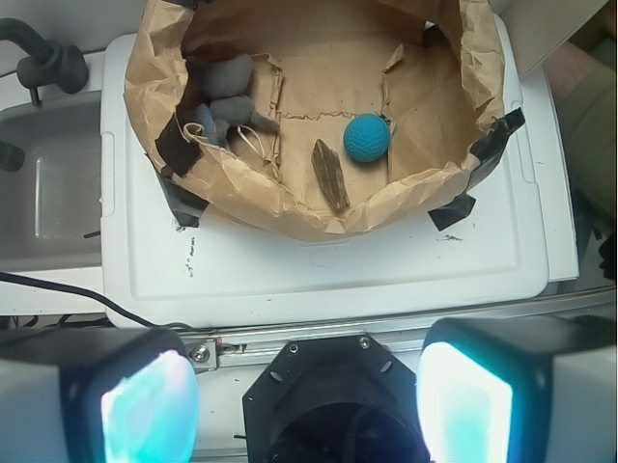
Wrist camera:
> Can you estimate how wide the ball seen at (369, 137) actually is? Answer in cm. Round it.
4 cm.
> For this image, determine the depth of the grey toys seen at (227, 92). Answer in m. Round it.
0.27 m.
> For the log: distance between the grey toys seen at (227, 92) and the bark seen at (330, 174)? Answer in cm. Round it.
11 cm.
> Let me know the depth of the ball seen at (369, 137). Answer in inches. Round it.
10 in.
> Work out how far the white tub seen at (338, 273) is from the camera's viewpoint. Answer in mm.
287 mm.
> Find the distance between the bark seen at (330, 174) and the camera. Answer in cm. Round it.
28 cm.
